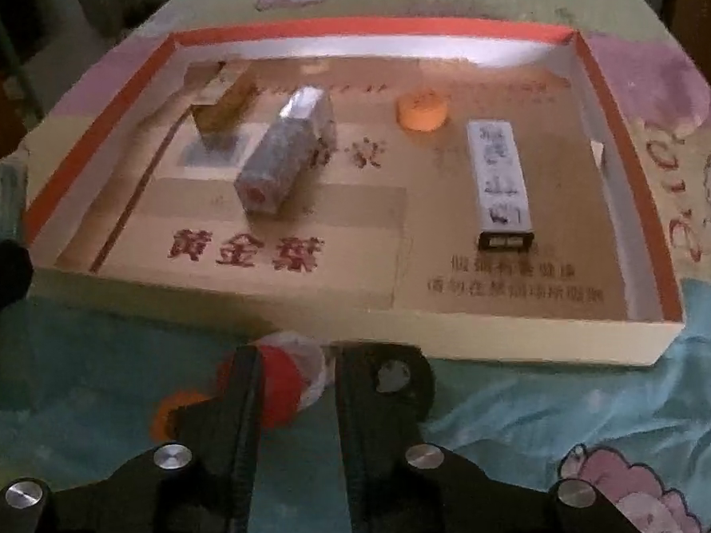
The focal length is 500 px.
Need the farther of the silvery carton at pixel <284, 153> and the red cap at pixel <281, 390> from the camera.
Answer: The silvery carton.
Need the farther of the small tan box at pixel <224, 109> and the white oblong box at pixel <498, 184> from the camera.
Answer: The small tan box.
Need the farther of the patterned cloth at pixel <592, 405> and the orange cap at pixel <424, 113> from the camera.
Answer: The orange cap.
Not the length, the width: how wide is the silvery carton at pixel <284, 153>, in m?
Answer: 0.029 m.
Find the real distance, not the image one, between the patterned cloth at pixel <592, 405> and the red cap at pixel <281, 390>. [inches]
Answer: 4.5 in.
